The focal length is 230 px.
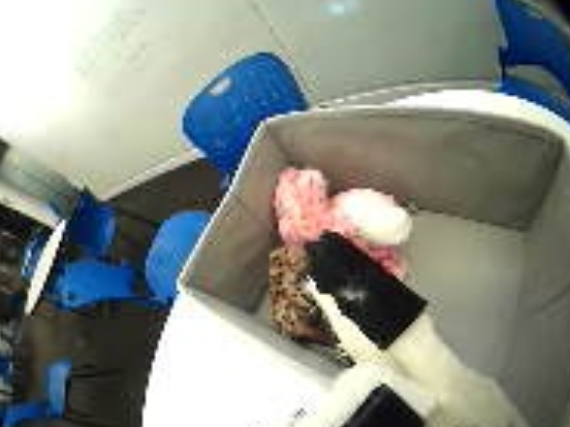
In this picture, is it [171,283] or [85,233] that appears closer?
[171,283]

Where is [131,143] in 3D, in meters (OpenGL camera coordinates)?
(-1.614, 0.853, -2.202)

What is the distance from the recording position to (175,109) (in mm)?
1832

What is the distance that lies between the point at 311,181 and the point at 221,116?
688mm

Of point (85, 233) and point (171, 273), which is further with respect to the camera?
point (85, 233)

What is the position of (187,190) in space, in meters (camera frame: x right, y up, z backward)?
(-0.952, 0.260, -2.209)

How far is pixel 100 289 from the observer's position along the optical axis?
1.968 ft

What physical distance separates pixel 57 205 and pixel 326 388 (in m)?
5.421

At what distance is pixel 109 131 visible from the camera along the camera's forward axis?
6.623 ft

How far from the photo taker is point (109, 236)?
1404 millimetres

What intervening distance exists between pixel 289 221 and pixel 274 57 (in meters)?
0.745

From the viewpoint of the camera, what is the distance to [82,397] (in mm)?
1185

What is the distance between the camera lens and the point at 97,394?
3.843 feet

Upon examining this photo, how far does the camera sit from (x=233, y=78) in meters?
0.792

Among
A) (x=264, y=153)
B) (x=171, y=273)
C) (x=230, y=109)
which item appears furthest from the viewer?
(x=171, y=273)

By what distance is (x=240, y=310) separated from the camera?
0.257 m

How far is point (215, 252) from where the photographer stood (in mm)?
232

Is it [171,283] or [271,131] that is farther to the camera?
[171,283]

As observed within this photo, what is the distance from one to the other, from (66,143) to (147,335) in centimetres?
266.5

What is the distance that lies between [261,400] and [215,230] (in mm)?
234

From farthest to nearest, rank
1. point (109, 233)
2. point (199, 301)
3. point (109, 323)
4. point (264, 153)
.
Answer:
point (109, 323) → point (109, 233) → point (264, 153) → point (199, 301)

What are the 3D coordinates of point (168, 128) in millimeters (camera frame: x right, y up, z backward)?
(-1043, 858, -2016)

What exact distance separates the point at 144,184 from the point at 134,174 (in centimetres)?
23.3
